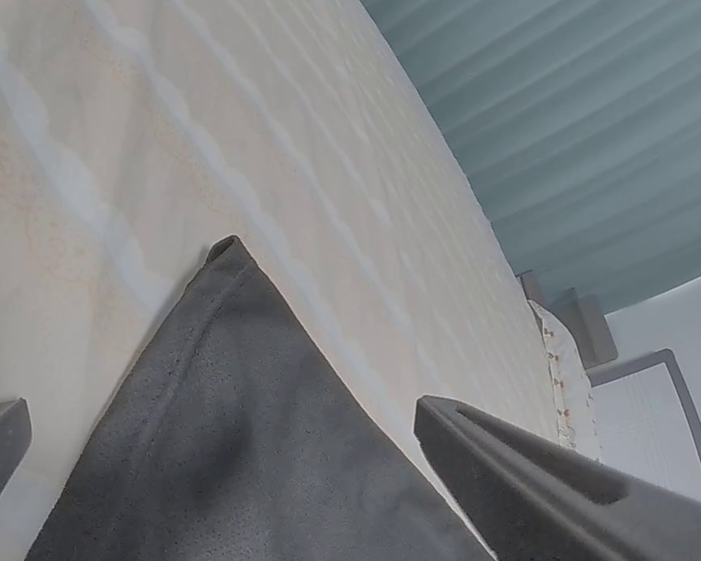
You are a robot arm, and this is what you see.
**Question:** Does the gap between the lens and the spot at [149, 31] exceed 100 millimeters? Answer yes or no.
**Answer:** yes

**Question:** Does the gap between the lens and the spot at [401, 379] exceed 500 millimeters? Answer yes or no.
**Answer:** no

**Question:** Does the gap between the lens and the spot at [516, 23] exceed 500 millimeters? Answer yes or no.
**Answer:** yes

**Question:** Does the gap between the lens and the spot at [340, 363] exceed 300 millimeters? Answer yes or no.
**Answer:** no

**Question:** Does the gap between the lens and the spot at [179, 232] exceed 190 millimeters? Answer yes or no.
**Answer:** no

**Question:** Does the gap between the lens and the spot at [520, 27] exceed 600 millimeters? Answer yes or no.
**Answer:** yes

